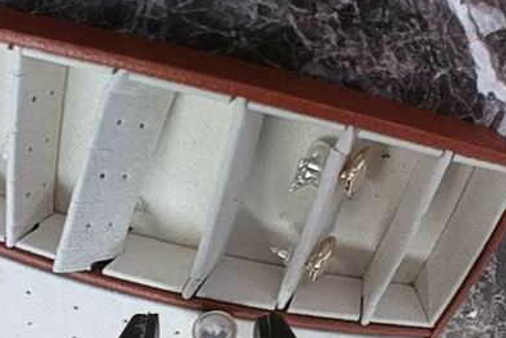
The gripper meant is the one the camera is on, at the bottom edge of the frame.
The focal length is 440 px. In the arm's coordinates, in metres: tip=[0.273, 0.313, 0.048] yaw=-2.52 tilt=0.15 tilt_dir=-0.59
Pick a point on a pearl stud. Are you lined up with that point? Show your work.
Pearl stud: pixel (214, 330)
Where the gripper would land: (209, 298)
Gap right in the image ≈ 0.002 m
Gap up in the image ≈ -0.006 m
Image right, in the arm's axes = (cos(yaw), sin(yaw)) = (cos(-2.52), sin(-2.52)) = (-0.813, -0.582)
Image up, in the arm's axes = (-sin(yaw), cos(yaw)) = (0.582, -0.813)
Move = gap right × image right + gap up × image up = 0.002 × (-0.813, -0.582) + (-0.006) × (0.582, -0.813) = (-0.005, 0.004) m
Target = tip + move = (0.273, 0.313) + (-0.005, 0.004) = (0.268, 0.317) m
Distance to move = √((-0.005)² + 0.004²) = 0.006 m
Lined up (within 0.02 m)? 0.006 < 0.02, so yes
